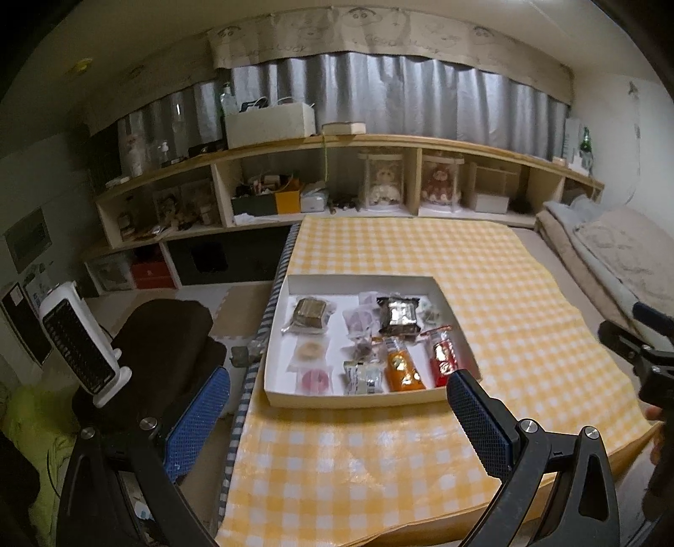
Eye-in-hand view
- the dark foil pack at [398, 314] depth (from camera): 0.463 m
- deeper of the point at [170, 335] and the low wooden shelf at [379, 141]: the low wooden shelf at [379, 141]
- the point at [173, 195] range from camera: 1.003 m
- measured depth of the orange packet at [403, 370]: 0.376 m
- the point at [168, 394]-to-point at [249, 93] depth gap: 0.404 m
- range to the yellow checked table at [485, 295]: 0.568 m
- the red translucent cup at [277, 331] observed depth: not in view
